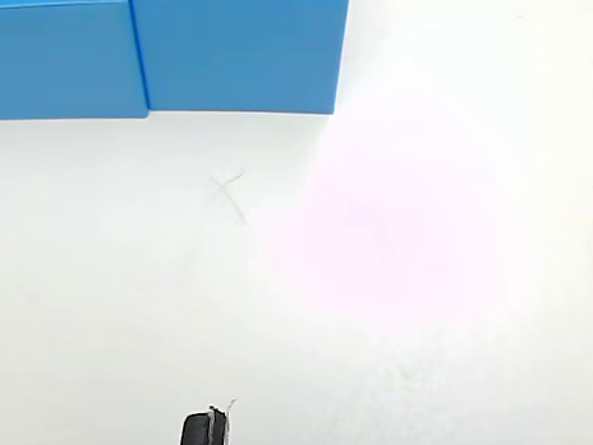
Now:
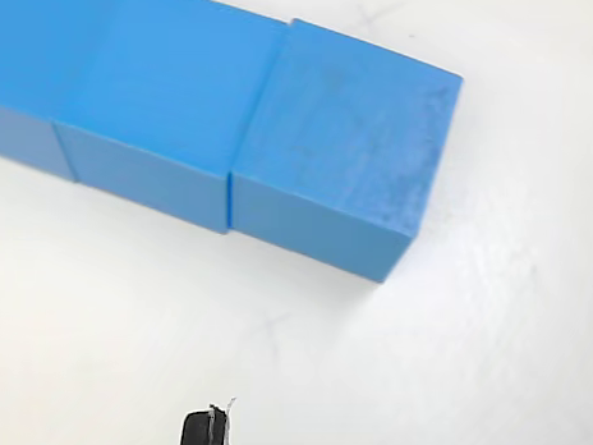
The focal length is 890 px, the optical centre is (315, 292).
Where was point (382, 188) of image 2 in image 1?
out of view
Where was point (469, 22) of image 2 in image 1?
out of view
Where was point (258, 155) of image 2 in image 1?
out of view
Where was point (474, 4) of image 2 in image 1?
out of view
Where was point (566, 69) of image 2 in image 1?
out of view
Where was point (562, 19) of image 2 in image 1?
out of view
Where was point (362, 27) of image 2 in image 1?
out of view
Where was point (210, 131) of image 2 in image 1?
out of view
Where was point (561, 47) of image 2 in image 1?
out of view
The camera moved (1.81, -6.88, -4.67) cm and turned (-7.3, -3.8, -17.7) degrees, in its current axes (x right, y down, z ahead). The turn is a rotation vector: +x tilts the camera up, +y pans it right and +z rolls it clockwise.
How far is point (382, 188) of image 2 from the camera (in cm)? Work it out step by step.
In image 1: out of view, so can't triangulate
Depth ≈ 22.7 cm
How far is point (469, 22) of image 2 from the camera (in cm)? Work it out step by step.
In image 1: out of view, so can't triangulate
Depth ≈ 30.1 cm
